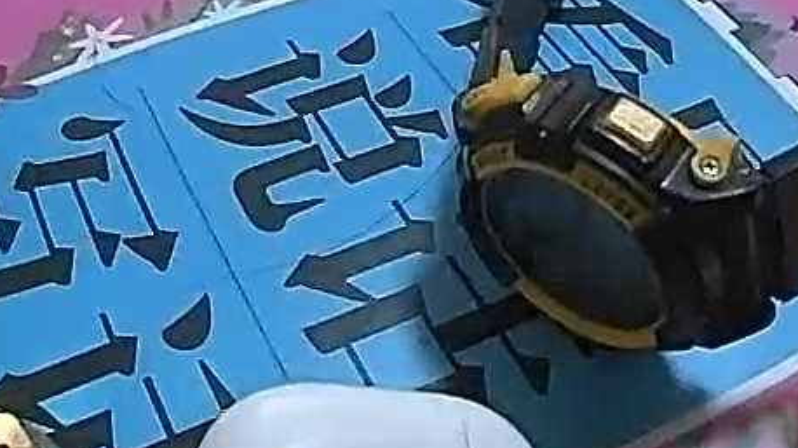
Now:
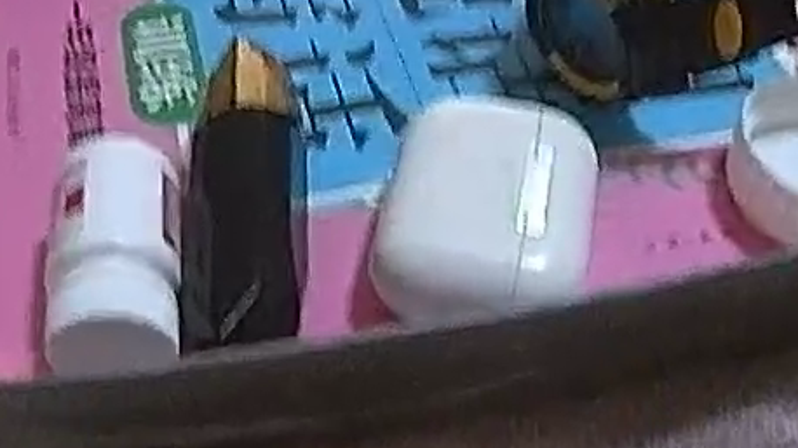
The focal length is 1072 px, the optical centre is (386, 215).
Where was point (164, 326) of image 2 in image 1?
out of view
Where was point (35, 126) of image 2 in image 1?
out of view
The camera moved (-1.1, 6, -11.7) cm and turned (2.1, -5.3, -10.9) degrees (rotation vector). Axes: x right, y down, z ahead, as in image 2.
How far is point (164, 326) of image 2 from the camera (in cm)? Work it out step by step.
Match in image 1: out of view, so can't triangulate
Estimated depth ~ 19.0 cm
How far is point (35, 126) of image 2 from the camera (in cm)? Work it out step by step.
Match in image 1: out of view, so can't triangulate
Estimated depth ~ 25.2 cm
